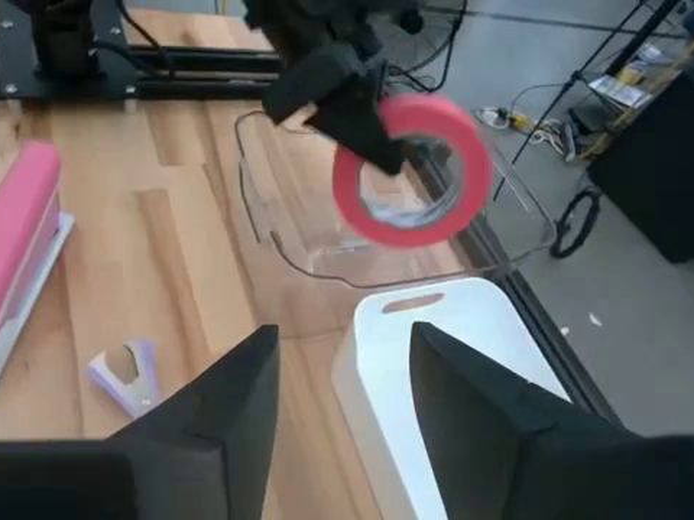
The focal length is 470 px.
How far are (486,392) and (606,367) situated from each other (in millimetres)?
1883

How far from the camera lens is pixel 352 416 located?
351mm

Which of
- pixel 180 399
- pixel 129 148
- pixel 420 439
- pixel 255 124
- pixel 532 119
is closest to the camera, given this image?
pixel 180 399

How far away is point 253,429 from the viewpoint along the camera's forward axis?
0.241 ft

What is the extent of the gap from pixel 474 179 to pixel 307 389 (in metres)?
0.200

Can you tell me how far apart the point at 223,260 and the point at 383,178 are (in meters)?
0.226

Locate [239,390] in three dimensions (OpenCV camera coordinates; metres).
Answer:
(-0.017, 0.020, 0.070)

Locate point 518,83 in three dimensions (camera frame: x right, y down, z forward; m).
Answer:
(0.982, -1.025, 2.809)

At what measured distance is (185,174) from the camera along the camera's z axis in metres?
0.450

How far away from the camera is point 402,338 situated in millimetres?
412

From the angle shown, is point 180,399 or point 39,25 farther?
point 39,25

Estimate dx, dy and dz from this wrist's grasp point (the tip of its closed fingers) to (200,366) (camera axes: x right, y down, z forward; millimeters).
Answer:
(-111, 61, 236)

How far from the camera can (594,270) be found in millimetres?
2005

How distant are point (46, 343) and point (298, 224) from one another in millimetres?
240

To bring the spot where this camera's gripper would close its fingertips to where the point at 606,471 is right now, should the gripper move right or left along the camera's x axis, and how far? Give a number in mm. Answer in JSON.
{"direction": "right", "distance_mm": 26}

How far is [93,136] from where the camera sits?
43.8 cm

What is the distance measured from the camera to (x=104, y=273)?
36.0cm

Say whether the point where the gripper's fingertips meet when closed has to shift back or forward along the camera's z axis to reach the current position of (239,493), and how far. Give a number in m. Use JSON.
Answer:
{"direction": "back", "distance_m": 0.045}

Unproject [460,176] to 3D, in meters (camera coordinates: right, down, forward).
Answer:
(0.079, -0.059, 0.340)

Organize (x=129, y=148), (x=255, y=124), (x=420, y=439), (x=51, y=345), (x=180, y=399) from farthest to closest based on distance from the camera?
(x=255, y=124) → (x=129, y=148) → (x=420, y=439) → (x=51, y=345) → (x=180, y=399)

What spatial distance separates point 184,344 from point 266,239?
0.131m

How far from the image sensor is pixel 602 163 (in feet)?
7.773

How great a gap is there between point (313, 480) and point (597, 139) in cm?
268.2

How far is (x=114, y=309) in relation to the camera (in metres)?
0.346

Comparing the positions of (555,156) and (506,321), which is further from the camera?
(555,156)

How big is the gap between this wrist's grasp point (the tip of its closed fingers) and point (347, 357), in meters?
0.235

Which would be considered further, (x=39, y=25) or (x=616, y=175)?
(x=616, y=175)
